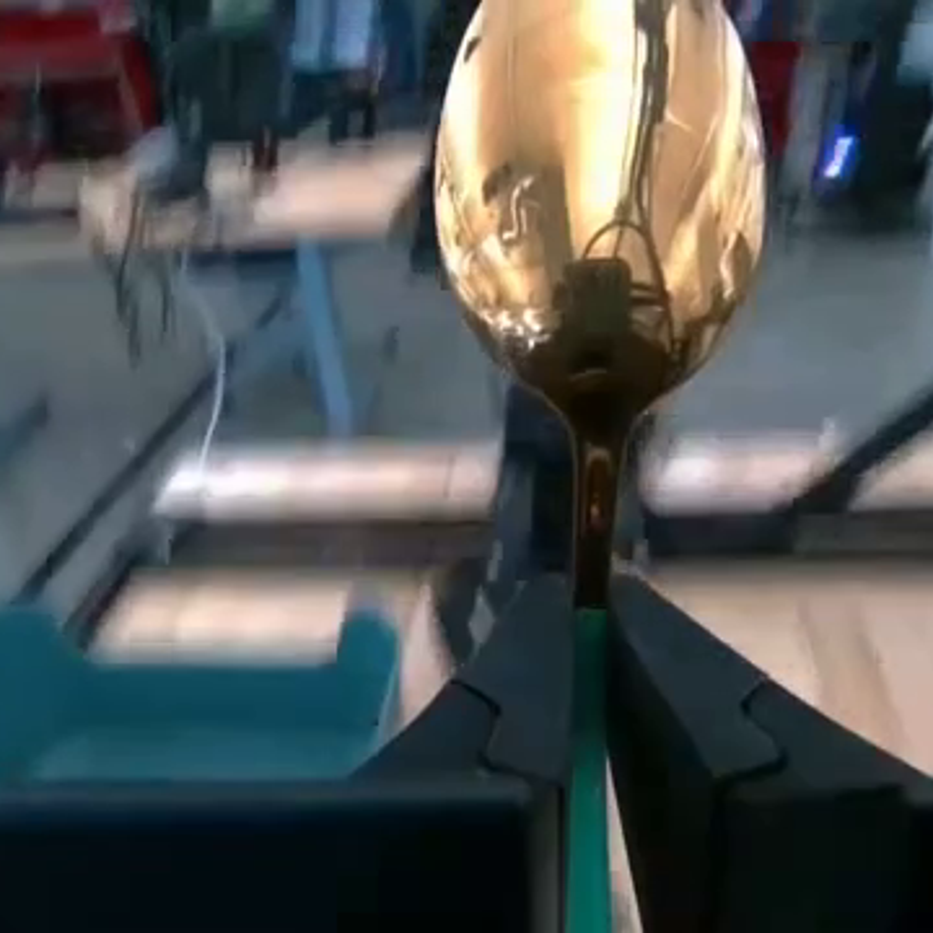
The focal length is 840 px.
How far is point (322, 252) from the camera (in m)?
2.224
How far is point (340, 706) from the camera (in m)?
0.510
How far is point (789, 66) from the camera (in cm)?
359.8
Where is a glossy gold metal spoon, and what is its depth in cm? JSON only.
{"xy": [597, 159], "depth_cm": 9.9}
